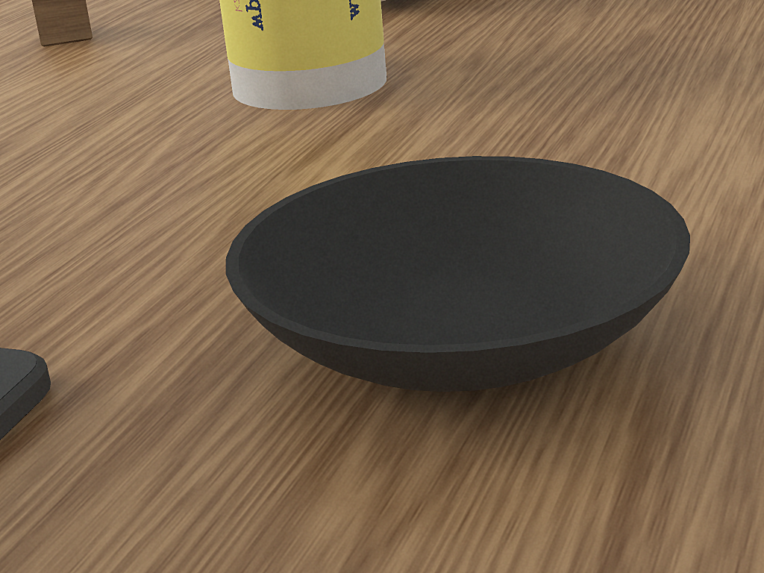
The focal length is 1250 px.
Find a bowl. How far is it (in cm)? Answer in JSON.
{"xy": [458, 268], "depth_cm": 32.5}
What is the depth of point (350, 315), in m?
0.31
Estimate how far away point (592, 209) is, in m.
0.32
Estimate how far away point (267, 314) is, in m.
0.26
